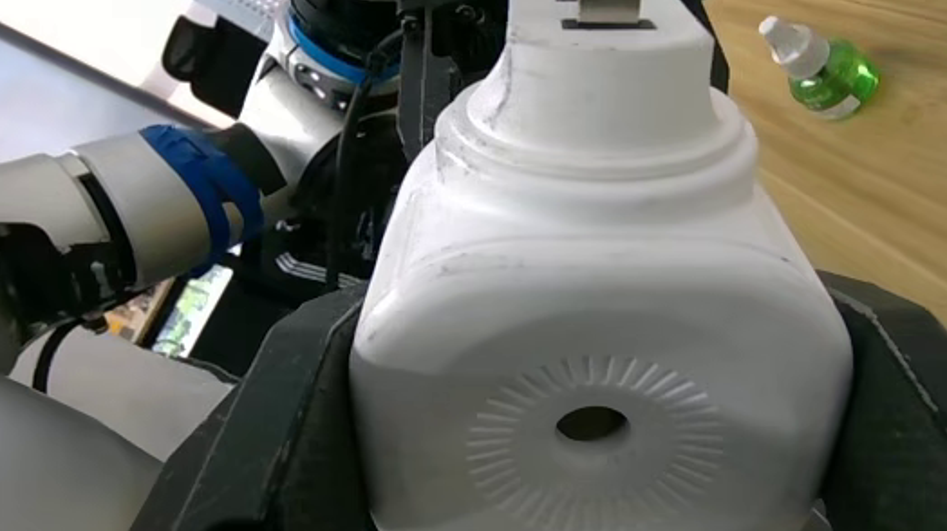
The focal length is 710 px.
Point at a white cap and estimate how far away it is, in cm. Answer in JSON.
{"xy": [799, 47], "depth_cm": 40.4}
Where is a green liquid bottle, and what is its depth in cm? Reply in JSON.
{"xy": [835, 78], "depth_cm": 41.2}
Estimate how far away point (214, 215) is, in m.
0.30
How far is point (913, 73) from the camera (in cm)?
40.3
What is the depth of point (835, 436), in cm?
8.1
